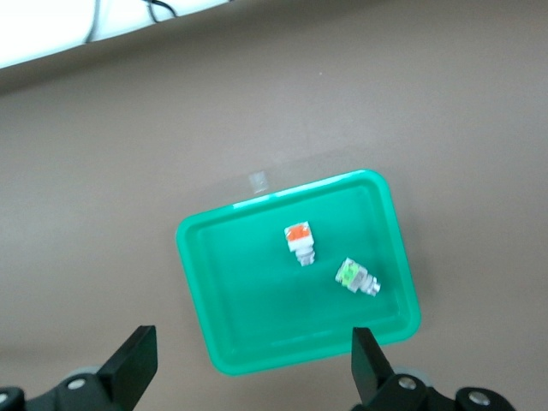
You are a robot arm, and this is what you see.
Q: I want to know the distance between the gripper fingertips and the green tray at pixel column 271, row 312.
[A] 232 mm [B] 654 mm [C] 1097 mm [D] 389 mm
A: [D] 389 mm
